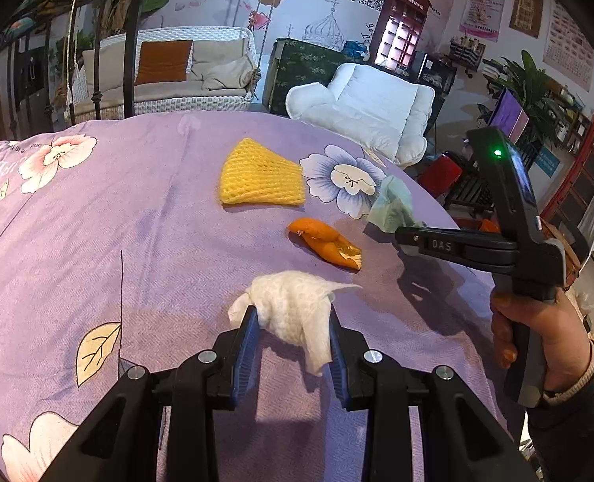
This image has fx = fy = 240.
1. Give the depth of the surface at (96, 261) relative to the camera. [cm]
14.6 centimetres
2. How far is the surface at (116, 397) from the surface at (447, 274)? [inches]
11.5 inches
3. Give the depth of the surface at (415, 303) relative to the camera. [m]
0.201 metres
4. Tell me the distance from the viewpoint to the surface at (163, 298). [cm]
14.6 centimetres
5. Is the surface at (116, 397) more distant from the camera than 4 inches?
Nope
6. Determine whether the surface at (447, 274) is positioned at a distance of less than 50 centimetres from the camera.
Yep
